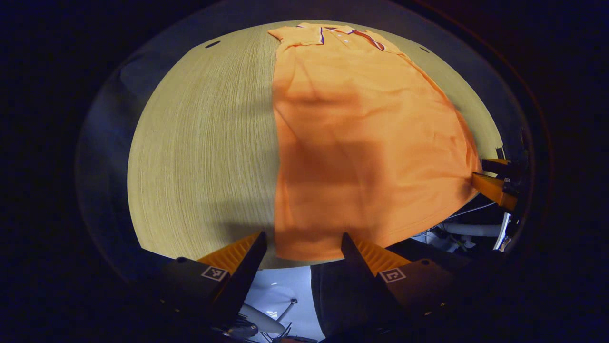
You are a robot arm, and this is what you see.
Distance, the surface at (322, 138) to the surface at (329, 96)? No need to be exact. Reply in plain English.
As the crow flies, the surface at (322, 138) to the surface at (329, 96) is 7 cm.
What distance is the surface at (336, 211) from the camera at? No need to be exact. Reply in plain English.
The distance from the camera to the surface at (336, 211) is 15 cm.
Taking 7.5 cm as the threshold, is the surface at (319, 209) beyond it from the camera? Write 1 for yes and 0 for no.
1
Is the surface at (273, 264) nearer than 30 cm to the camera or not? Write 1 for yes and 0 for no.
1
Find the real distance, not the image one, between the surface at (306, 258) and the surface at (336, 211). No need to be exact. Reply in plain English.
The 3D distance between the surface at (306, 258) and the surface at (336, 211) comes to 7 cm.
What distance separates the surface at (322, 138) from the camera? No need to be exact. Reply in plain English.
The surface at (322, 138) is at a depth of 15 cm.
